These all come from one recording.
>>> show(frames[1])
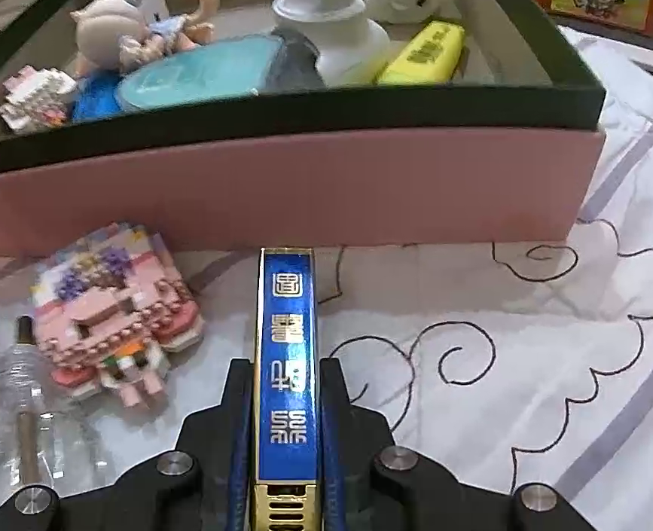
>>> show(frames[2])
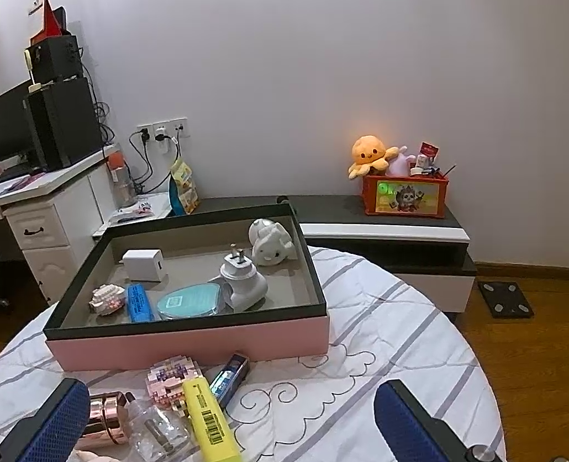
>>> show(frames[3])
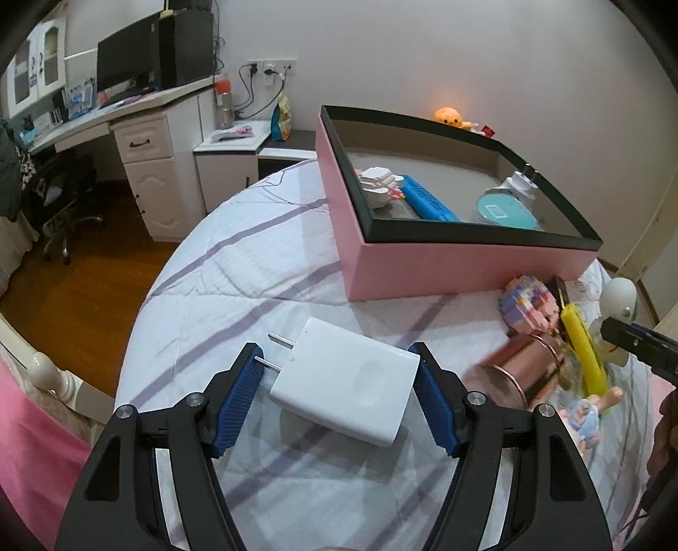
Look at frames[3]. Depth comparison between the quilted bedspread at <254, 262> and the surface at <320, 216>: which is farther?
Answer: The surface at <320, 216>
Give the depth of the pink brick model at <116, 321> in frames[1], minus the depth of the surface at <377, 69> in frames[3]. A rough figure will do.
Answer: -81cm
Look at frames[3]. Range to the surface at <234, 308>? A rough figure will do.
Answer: 14cm
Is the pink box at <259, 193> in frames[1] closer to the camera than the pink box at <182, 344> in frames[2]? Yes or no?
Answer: Yes
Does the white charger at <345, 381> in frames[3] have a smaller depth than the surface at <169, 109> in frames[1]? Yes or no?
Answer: Yes
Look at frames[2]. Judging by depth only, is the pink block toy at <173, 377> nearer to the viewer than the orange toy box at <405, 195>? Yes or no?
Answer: Yes
